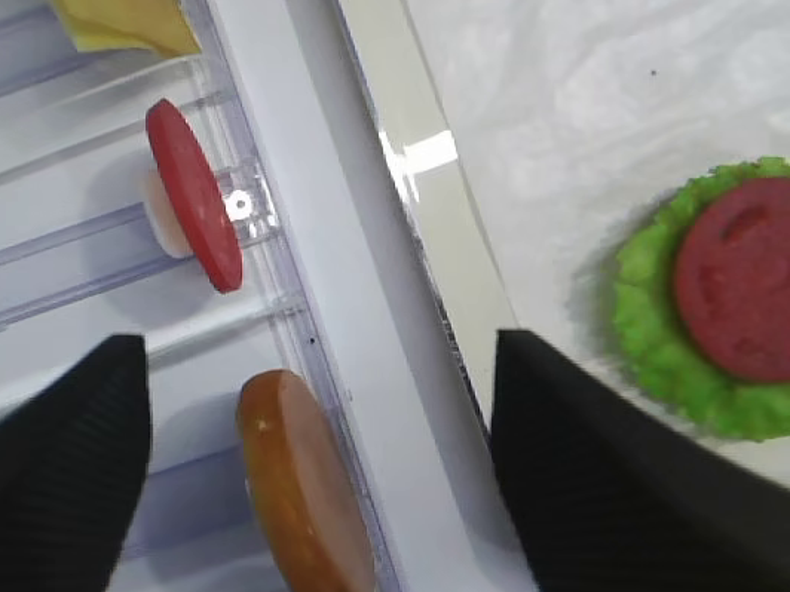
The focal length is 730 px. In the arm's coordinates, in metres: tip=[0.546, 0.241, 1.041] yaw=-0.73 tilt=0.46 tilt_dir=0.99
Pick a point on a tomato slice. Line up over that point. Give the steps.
Tomato slice: pixel (732, 264)
Going straight down, the gripper lands at: (351, 312)
Error right in the picture ≈ 0.156 m
Error up in the picture ≈ 0.020 m
Picture right, in the arm's axes = (cos(yaw), sin(yaw)) = (cos(-0.73), sin(-0.73)) = (0.745, -0.667)
Picture up, in the arm's axes = (-sin(yaw), cos(yaw)) = (0.667, 0.745)
Move = error right · picture right + error up · picture up = 0.156 · (0.745, -0.667) + 0.020 · (0.667, 0.745) = (0.130, -0.089) m
New position = tip + move = (0.546, 0.241) + (0.130, -0.089) = (0.676, 0.152) m
Length of the move = √(0.130² + (-0.089)²) = 0.158 m
Already lined up (within 0.02 m)? 0.158 ≥ 0.02, so no
